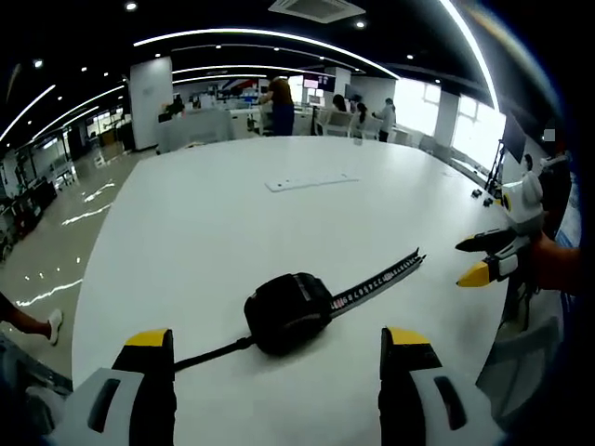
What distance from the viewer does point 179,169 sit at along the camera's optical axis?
58.3cm

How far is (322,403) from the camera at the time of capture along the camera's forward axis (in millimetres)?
149

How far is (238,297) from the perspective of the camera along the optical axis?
0.812ft

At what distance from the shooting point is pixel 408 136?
14.311ft

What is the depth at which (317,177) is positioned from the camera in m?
0.568

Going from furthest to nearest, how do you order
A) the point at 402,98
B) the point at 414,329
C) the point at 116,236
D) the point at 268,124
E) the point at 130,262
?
the point at 402,98 > the point at 268,124 > the point at 116,236 > the point at 130,262 > the point at 414,329

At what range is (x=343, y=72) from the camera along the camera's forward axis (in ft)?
16.817

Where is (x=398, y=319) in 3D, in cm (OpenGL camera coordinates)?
(15.9, -11.7, -22.8)

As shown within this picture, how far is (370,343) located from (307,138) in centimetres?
104.9

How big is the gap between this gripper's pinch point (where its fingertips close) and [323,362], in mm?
116

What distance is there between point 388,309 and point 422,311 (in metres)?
0.066

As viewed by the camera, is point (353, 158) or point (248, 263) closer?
point (248, 263)

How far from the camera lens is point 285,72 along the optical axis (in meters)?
5.119

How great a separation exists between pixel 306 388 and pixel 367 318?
0.124 metres

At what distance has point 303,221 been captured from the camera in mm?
387

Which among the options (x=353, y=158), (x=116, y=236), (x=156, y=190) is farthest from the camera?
(x=353, y=158)

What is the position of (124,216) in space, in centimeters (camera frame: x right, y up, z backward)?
(-40.4, 5.1, -36.9)

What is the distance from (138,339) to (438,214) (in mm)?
705

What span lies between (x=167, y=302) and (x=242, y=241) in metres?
0.161

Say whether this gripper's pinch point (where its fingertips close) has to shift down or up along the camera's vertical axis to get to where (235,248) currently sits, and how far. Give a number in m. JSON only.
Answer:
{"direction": "up", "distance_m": 0.039}

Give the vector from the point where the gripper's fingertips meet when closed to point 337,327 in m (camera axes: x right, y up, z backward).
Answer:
(0.060, -0.055, -0.107)

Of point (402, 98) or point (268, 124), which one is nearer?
point (268, 124)

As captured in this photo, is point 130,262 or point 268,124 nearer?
point 130,262

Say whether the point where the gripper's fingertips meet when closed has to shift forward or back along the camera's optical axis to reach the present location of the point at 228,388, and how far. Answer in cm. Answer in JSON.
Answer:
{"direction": "forward", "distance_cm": 4.0}

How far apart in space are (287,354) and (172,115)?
13.481 feet

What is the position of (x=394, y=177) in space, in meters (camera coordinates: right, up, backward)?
(0.428, 0.231, -0.668)

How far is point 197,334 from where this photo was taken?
20.0 cm
